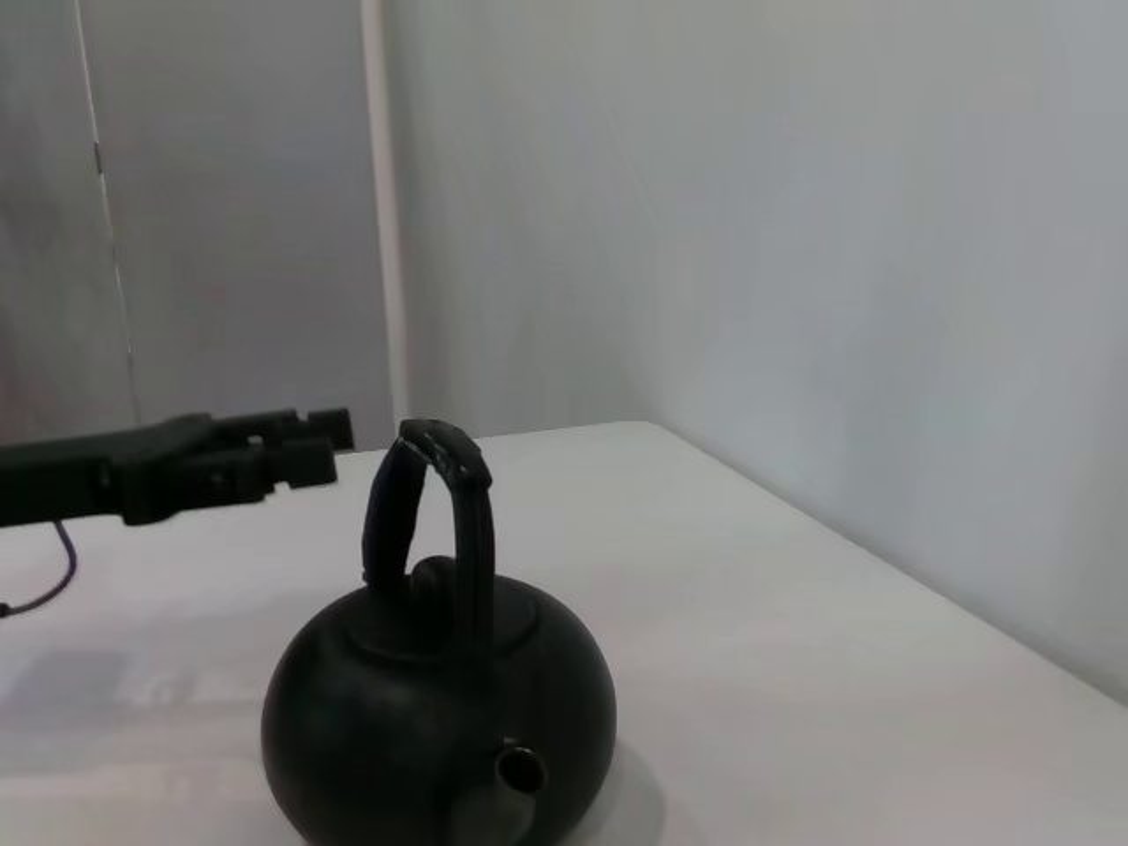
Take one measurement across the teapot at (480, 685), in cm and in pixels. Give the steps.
Actual size ≈ 11.9 cm
Edges: (327, 606), (612, 753)
Size in pixels = √((612 - 327)² + (753 - 606)²) = 321 px
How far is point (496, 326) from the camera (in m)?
1.124
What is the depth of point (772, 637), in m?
0.534
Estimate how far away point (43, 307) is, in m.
1.250
